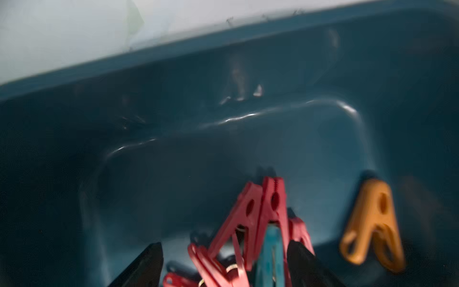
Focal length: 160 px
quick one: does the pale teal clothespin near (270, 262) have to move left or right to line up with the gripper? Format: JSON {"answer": "left"}
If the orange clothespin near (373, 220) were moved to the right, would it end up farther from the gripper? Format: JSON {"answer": true}
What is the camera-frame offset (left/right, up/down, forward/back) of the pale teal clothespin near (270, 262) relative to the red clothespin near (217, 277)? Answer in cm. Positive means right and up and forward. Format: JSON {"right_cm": 3.5, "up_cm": 1.1, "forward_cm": -0.2}
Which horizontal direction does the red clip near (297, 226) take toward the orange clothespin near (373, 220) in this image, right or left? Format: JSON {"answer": "right"}
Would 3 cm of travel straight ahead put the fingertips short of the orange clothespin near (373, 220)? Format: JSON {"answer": false}
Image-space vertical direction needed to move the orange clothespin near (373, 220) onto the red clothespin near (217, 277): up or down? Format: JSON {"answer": "down"}
